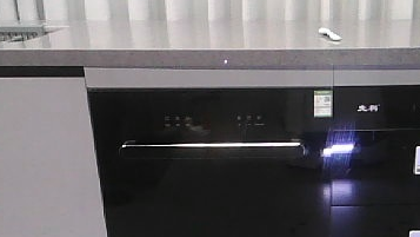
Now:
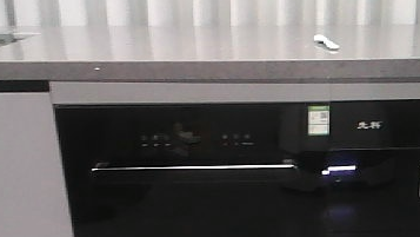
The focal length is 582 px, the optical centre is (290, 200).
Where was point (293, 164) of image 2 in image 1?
[300, 142]
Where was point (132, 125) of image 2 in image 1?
[156, 107]
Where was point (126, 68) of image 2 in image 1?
[152, 56]
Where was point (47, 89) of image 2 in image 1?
[82, 74]
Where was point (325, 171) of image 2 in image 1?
[327, 150]
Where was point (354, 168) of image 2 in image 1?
[353, 147]
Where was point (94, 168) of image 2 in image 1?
[123, 144]
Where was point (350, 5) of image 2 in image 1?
[352, 2]
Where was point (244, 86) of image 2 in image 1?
[256, 72]
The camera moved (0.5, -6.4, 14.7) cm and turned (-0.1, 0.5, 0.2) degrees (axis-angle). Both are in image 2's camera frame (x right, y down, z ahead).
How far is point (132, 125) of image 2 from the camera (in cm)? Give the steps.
Match in image 1: (156, 107)
Lens distortion: small
Without the rotation = (156, 107) rotated by (0.1, -0.5, -0.2) degrees = (150, 106)
Disparity in y = 106 - 125 = -19 px
Pixels from centre = 106 - 200 = -94 px
Depth = (focal length * move down - pixels from centre * move ahead) / disparity = (582 * (-6.4) - (-94) * 14.7) / (-19) = (-3724.8 - (-1381.8)) / (-19) = -2343 / (-19) = 123.3 cm
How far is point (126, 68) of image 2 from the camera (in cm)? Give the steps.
Match in image 1: (152, 56)
Lens distortion: small
Without the rotation = (152, 56) rotated by (0.1, -0.5, -0.2) degrees = (146, 55)
Disparity in x = 146 - 126 = 20 px
Pixels from centre = 146 - 290 = -144 px
Depth = (focal length * move right - pixels from centre * move ahead) / disparity = (582 * 0.5 - (-144) * 14.7) / 20 = (291 - (-2116.8)) / 20 = 2407.8 / 20 = 120.4 cm
